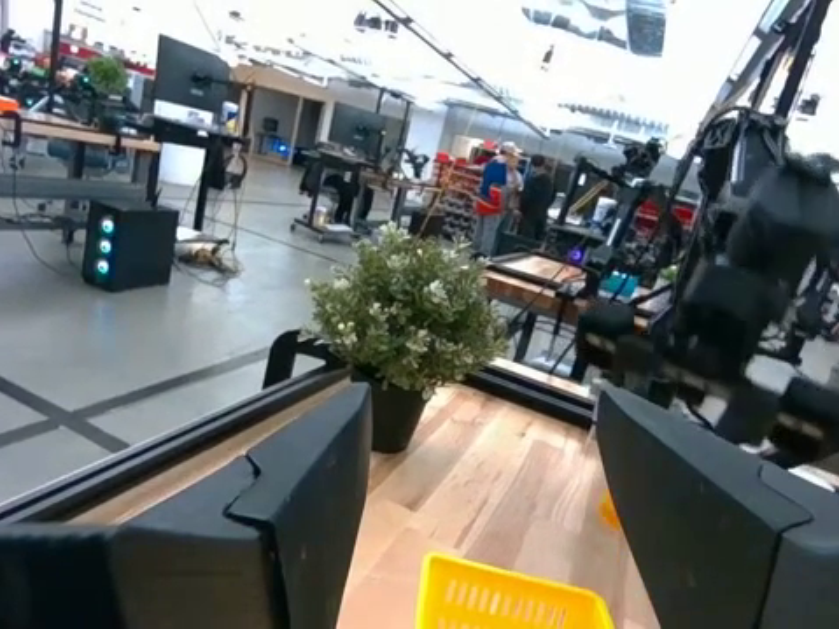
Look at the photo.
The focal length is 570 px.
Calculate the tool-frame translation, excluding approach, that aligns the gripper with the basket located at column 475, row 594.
Right 1.0 cm / down 21.9 cm
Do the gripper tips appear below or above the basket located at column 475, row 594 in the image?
Above
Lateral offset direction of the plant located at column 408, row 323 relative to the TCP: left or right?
Left
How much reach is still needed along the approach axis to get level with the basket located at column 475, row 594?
16.8 cm
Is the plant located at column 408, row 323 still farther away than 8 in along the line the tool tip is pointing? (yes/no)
Yes
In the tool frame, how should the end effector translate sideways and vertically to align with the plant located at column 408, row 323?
Left 4.0 cm / down 11.9 cm
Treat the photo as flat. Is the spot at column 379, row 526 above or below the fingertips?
Below
